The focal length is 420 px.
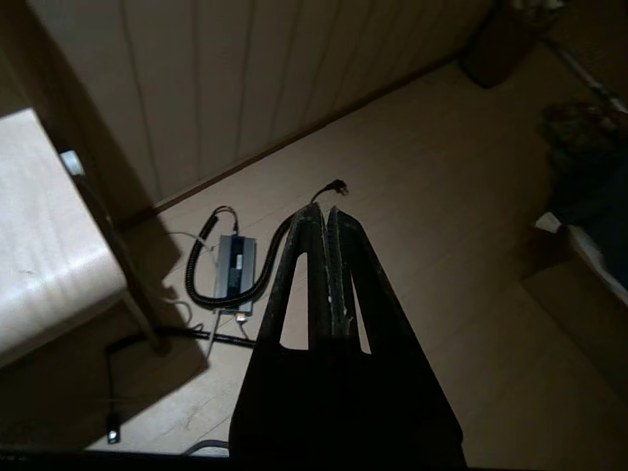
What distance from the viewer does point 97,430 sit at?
99.0 cm

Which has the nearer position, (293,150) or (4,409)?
(4,409)

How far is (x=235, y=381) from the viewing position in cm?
107.2

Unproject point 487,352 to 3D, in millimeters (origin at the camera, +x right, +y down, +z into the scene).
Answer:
(471, 322, 1194)

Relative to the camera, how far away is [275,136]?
4.044 feet

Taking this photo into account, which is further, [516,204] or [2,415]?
[516,204]

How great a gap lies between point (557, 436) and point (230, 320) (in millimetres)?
907

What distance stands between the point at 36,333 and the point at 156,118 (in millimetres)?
580

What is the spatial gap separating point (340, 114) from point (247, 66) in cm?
54.9

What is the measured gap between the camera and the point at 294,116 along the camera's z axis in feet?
3.95

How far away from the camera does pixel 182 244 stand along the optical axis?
114.2 cm

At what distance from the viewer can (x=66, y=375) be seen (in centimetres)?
102.0

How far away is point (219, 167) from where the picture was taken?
3.879 feet

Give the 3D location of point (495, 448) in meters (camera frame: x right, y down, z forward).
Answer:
(0.455, 0.540, 1.095)

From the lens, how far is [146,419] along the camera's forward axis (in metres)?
1.00

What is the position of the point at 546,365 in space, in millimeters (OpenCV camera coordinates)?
(639, 360, 1210)

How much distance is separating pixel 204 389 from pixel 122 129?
660 millimetres

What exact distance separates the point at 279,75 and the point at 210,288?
0.57 metres

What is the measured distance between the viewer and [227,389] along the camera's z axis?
42.04 inches

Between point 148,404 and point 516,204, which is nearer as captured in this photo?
point 148,404

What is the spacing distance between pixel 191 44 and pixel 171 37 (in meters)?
0.05
